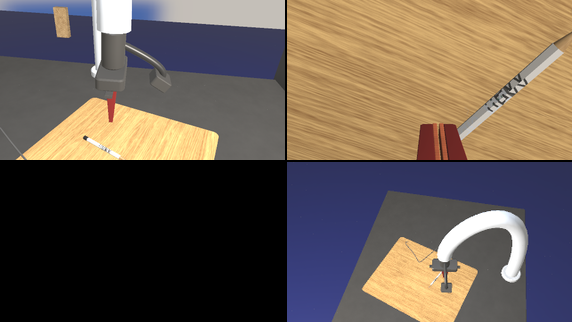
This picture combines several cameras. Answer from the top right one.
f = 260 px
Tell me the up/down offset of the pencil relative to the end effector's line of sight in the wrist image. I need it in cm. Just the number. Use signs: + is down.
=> -0.4
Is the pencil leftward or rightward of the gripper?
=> right
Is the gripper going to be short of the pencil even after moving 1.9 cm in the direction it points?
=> yes
